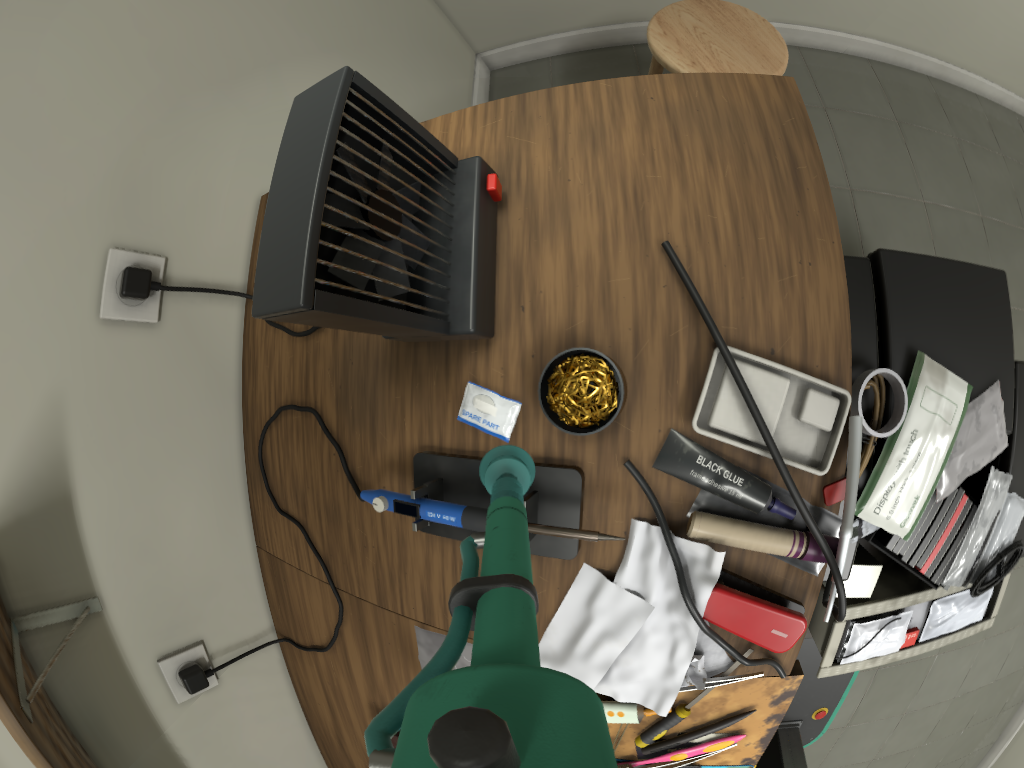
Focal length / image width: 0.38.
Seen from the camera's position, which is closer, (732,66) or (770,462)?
(770,462)

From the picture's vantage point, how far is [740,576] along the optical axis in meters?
0.24

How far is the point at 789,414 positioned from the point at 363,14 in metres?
1.07

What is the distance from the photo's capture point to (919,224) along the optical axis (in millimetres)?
627

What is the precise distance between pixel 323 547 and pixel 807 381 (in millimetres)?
514

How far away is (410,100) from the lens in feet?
2.55

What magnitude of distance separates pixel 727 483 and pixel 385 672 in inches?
17.61

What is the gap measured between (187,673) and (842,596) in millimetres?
725

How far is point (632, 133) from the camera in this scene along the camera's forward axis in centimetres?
26.8

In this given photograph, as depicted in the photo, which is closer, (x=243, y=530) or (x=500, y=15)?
(x=243, y=530)

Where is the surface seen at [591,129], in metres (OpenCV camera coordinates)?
(0.068, -0.218, 0.281)

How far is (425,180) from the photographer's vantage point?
0.30m

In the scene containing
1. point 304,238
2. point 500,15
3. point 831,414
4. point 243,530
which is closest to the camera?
point 304,238

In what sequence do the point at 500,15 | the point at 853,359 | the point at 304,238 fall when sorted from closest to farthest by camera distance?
the point at 304,238
the point at 853,359
the point at 500,15

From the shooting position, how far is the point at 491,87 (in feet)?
3.74

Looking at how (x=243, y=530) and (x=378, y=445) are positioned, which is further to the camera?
(x=243, y=530)

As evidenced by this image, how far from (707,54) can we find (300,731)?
1508 mm

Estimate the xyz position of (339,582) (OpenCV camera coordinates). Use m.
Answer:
(-0.208, 0.239, 0.397)

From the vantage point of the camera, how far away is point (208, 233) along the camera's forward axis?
15.58 inches

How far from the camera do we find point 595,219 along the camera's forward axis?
0.28 metres

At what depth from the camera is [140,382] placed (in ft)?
1.06

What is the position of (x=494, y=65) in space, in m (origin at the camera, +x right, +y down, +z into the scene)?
(-0.065, -1.180, 1.110)

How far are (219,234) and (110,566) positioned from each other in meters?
0.47
